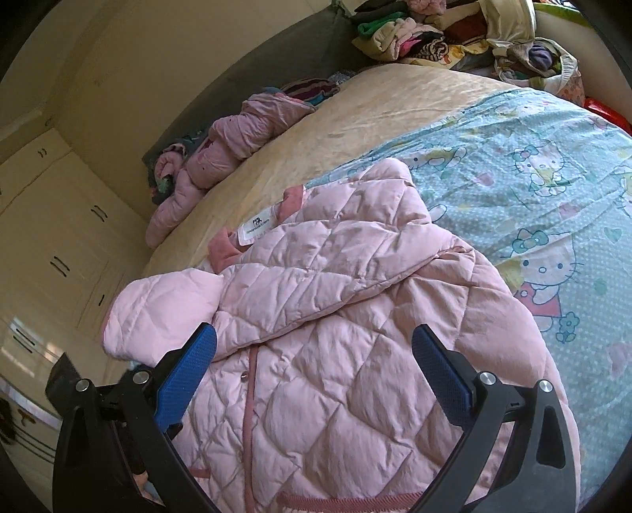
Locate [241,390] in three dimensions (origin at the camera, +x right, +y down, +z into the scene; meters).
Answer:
(-0.083, 0.149, 0.238)

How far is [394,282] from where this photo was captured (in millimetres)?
211

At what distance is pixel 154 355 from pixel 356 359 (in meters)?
0.221

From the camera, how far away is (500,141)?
25.9cm

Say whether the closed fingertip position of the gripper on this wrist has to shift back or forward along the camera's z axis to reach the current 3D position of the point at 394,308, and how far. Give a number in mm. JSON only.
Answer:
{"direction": "forward", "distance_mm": 73}

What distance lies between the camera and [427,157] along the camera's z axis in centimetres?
33.9

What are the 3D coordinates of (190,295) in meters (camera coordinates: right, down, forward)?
(-0.163, 0.048, 0.289)

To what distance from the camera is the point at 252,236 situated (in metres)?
0.454

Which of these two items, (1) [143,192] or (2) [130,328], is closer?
(2) [130,328]

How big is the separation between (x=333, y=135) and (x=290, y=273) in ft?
1.815

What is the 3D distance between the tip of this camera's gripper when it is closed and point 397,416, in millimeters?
93

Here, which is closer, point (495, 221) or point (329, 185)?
point (495, 221)

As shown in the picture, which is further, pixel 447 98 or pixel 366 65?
pixel 366 65

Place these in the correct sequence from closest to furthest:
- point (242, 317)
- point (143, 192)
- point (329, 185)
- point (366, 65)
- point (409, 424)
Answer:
point (409, 424) → point (242, 317) → point (329, 185) → point (366, 65) → point (143, 192)

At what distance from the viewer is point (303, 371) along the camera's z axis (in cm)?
21.0

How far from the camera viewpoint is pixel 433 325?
16.4cm

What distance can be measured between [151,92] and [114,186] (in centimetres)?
119.8

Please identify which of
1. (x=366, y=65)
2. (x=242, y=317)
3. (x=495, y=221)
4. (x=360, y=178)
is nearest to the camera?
(x=495, y=221)

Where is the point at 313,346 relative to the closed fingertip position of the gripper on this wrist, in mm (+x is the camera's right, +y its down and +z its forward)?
(-2, 48, 95)

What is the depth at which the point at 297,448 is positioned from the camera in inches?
6.21

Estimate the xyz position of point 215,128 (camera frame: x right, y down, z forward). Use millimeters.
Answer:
(-544, -715, 1109)

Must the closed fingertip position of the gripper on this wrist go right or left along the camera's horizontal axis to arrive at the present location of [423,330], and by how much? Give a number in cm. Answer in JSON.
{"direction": "right", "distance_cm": 4.8}

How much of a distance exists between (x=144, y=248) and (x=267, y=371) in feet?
9.019

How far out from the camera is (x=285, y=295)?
262 mm

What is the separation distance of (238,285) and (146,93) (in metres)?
2.407

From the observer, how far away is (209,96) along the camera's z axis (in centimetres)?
148.2

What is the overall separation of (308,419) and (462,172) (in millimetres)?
351
